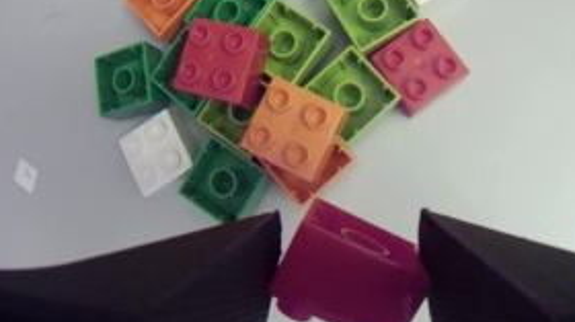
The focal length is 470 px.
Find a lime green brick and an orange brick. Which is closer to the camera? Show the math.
Lime green brick: pixel (348, 83), depth ~ 19.8 cm
Orange brick: pixel (298, 122), depth ~ 17.7 cm
Depths: 17.7 < 19.8
Closer: orange brick
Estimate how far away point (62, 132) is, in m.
0.232
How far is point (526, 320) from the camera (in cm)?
4.8
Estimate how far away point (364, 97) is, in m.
0.197
